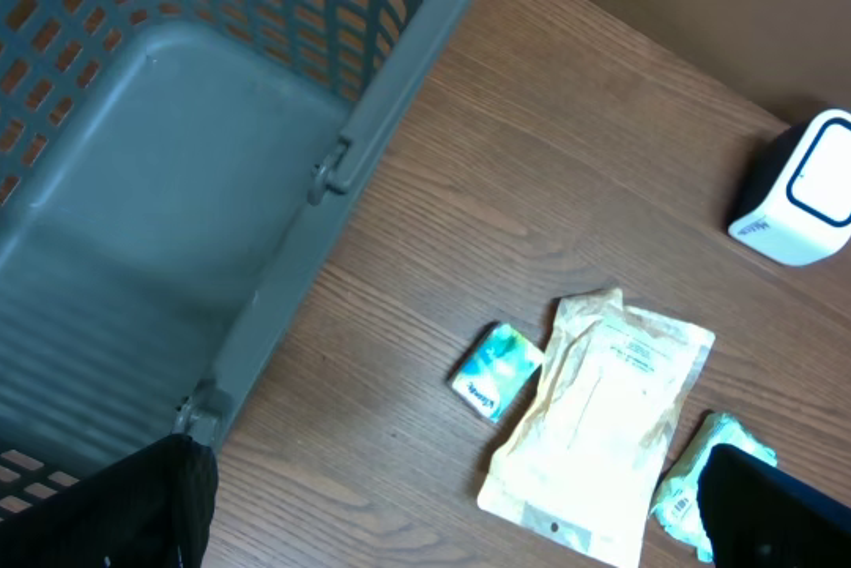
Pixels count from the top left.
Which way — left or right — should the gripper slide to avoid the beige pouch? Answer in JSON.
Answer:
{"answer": "left"}
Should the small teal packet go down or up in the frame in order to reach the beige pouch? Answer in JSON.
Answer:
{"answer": "down"}
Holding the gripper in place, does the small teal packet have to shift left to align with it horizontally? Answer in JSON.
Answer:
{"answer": true}
